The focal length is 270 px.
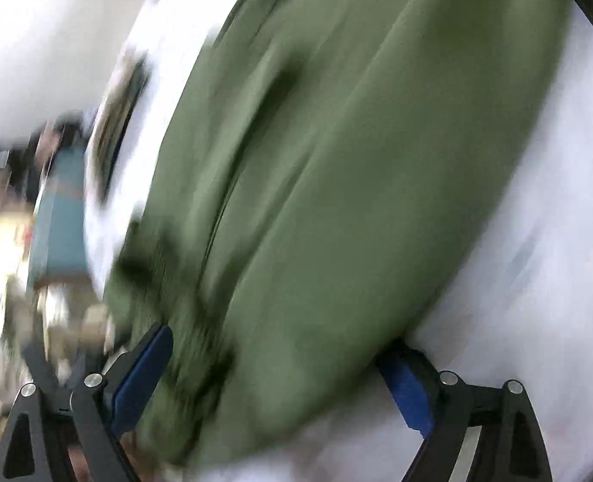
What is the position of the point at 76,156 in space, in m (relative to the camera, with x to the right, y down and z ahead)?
(-1.027, -0.423, 0.884)

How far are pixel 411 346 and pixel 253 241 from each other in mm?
84

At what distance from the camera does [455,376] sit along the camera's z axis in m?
0.07

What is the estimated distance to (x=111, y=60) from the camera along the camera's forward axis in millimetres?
959

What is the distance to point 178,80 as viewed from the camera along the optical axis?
0.25m

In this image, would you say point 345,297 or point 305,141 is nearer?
point 345,297

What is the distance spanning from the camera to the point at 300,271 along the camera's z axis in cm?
9.5

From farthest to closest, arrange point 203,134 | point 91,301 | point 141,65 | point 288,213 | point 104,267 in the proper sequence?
point 91,301 → point 104,267 → point 141,65 → point 203,134 → point 288,213

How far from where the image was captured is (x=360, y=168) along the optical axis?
0.265 feet

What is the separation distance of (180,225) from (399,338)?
158mm

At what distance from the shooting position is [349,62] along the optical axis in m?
0.10

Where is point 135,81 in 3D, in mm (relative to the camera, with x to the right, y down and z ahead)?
(-290, -305, 361)

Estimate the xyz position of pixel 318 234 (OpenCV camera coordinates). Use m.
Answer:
(0.008, -0.002, 0.091)

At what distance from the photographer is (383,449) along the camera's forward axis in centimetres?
8.1

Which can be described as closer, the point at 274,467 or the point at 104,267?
the point at 274,467

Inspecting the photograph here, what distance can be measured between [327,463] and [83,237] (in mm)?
808

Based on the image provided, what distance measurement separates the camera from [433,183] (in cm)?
7.0

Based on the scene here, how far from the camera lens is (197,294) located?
0.503 ft

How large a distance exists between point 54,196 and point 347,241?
1.01m

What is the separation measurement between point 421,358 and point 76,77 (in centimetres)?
178.9

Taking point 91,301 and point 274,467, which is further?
point 91,301

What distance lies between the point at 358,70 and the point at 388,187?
57 millimetres

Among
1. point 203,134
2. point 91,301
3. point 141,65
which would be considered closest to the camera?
point 203,134
